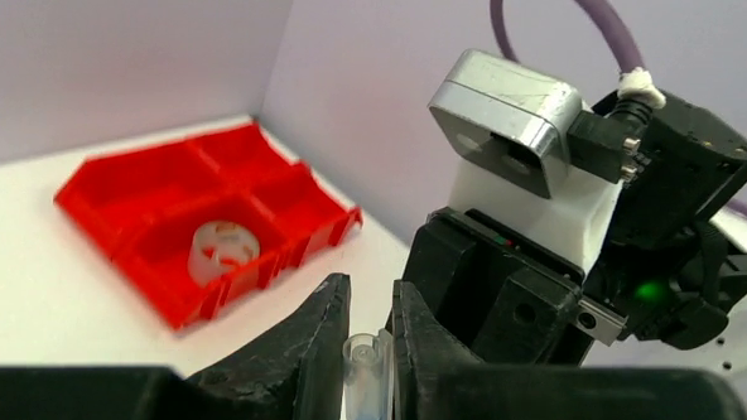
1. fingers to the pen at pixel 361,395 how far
About 31 millimeters.
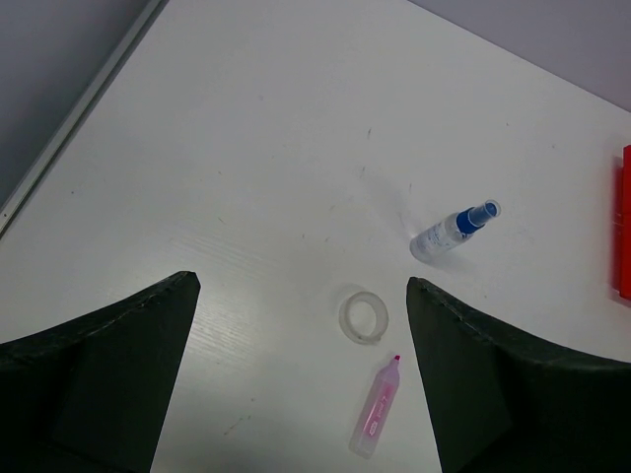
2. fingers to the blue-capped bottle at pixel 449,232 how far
About 274 millimeters.
